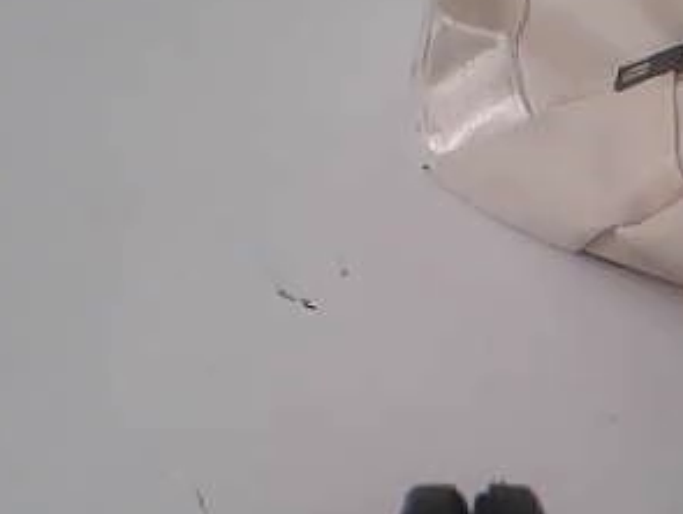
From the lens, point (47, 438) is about 11.7 in away.
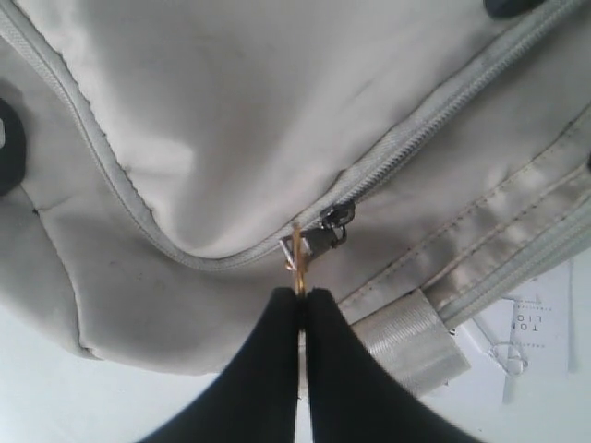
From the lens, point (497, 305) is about 10.6 in away.
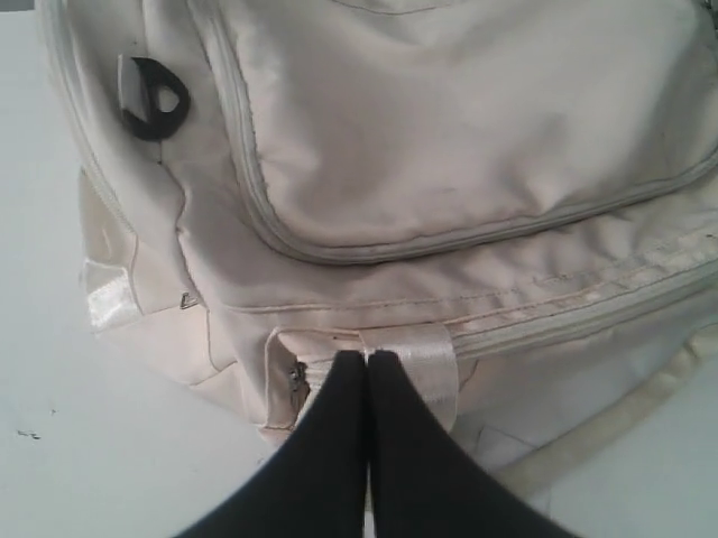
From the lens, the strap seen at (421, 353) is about 8.9 in away.
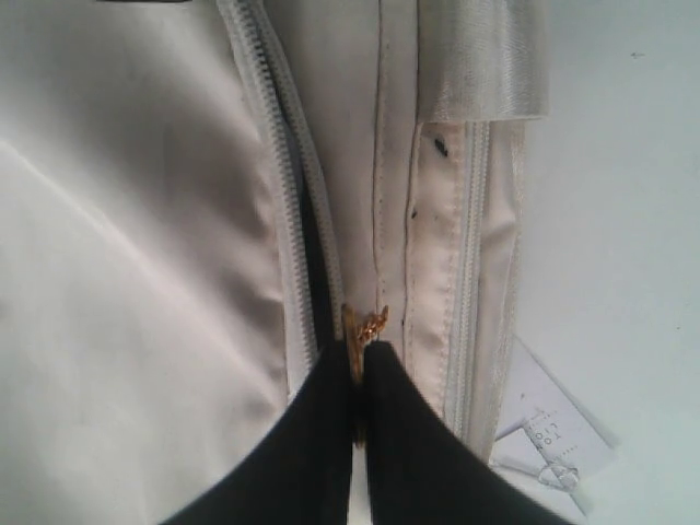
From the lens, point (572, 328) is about 11.8 in away.
